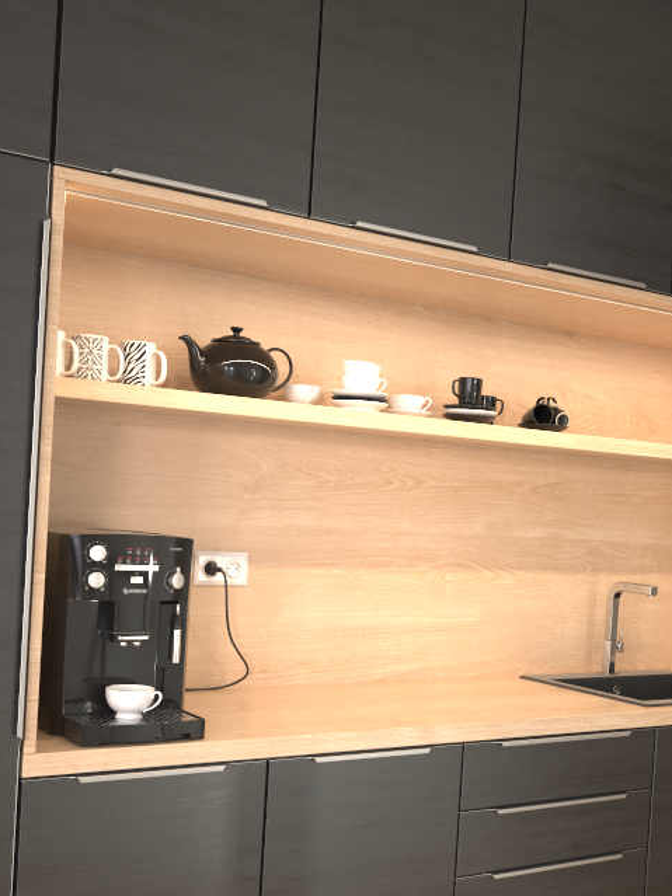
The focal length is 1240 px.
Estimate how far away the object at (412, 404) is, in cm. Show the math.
Endpoints: (388, 402), (431, 403)
Real span ~ 11.4 cm
Span in pixels = sqrt((431 - 388)**2 + (403 - 402)**2) = 43 px
Distance from the camera = focal length * real span / span in pixels = 1240 * 11.4 / 43 = 328.7 cm
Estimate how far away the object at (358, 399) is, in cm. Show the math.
Endpoints: (330, 399), (388, 399)
Real span ~ 14.4 cm
Span in pixels = 388 - 330 = 58 px
Distance from the camera = focal length * real span / span in pixels = 1240 * 14.4 / 58 = 307.9 cm
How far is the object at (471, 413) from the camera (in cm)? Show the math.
Endpoints: (443, 410), (500, 414)
Real span ~ 15.1 cm
Span in pixels = sqrt((500 - 443)**2 + (414 - 410)**2) = 57 px
Distance from the camera = focal length * real span / span in pixels = 1240 * 15.1 / 57 = 328.5 cm
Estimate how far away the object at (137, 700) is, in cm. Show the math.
Endpoints: (105, 698), (162, 698)
Real span ~ 11.2 cm
Span in pixels = 162 - 105 = 57 px
Distance from the camera = focal length * real span / span in pixels = 1240 * 11.2 / 57 = 243.6 cm
